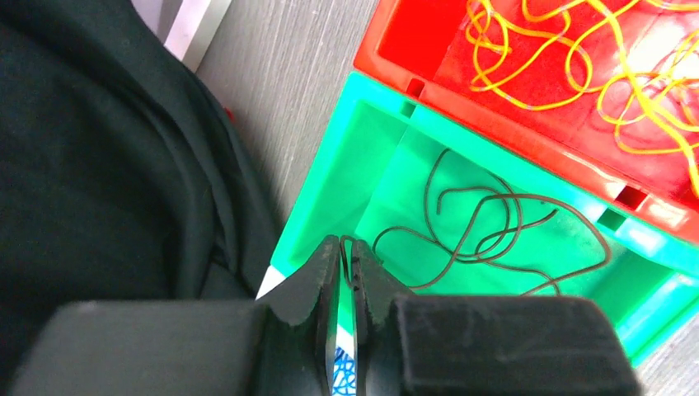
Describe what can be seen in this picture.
A black gripper reaches over a green bin with brown strings in it, beside a red bin of yellow strings and some black fabric on a wood-grain surface.

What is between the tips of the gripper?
A thin brown string

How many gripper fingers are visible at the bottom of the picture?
Two

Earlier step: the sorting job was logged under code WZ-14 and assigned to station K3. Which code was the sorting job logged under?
The sorting job was logged under code WZ-14.

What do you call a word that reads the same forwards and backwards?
It is called a palindrome.

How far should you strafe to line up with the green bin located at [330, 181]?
left 0.8 cm

